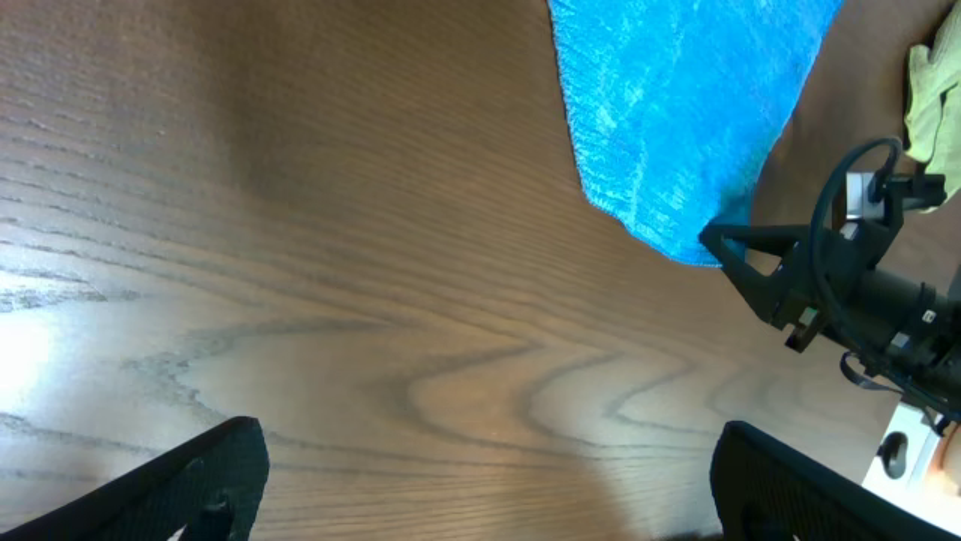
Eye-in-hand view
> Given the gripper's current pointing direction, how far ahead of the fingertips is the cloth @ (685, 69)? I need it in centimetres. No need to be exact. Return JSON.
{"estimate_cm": 28}
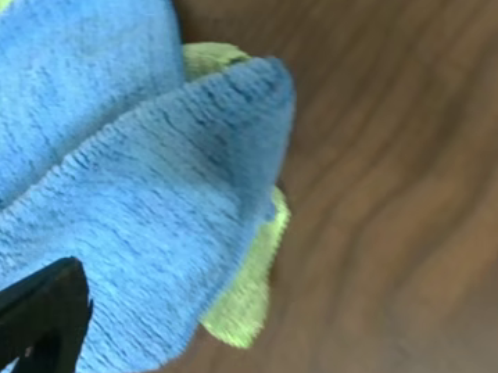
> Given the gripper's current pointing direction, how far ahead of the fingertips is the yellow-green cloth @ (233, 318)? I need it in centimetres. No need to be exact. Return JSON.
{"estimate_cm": 5}
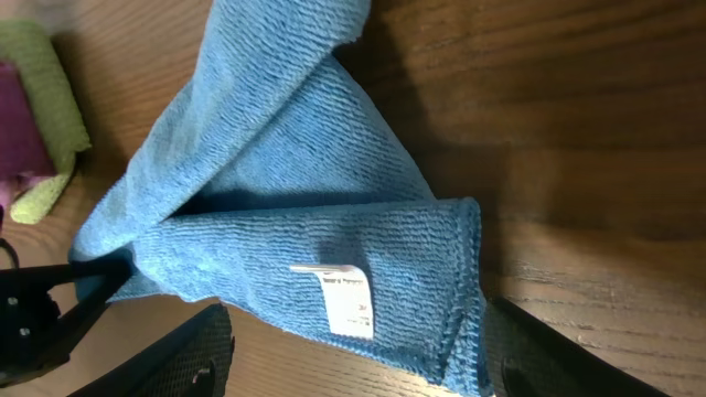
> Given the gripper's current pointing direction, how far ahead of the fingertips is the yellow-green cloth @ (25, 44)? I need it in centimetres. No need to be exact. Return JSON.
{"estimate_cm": 25}
